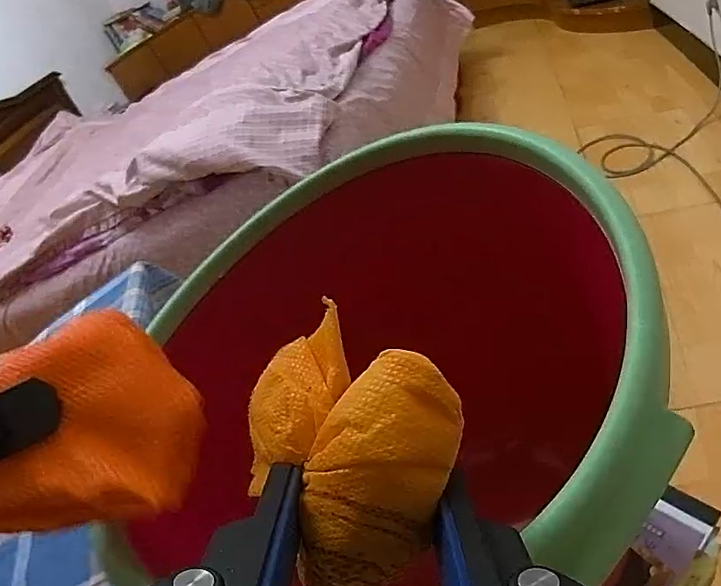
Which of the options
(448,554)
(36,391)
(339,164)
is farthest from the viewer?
(339,164)

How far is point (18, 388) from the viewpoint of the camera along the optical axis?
0.459ft

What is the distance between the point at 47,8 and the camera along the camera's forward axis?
273.0 centimetres

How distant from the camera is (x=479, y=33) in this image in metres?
2.57

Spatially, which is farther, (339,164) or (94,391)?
(339,164)

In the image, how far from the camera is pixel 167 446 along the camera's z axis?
15.9 centimetres

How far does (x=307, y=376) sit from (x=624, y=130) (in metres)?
1.48

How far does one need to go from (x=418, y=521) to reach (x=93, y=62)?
12.531 ft

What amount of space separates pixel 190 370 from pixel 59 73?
130.14 inches

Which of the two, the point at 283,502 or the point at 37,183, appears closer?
the point at 283,502

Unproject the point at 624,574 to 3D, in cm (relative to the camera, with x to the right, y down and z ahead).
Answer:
(17.4, 18.0, 28.9)

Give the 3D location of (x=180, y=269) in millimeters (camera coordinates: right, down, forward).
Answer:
(-298, -42, 867)

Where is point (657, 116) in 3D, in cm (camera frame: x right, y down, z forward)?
(82.4, -51.2, 130.3)

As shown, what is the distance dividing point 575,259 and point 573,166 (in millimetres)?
48

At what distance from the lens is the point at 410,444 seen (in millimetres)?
104

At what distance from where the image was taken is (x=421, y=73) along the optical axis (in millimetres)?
1296

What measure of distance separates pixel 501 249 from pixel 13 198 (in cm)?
229.0

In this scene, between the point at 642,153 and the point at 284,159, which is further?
the point at 642,153

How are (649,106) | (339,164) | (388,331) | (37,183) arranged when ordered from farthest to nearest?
(37,183), (649,106), (388,331), (339,164)

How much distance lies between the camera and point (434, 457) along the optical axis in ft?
0.34

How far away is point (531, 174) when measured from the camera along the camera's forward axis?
221mm

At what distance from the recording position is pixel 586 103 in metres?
1.52

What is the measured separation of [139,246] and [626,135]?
4.011 ft
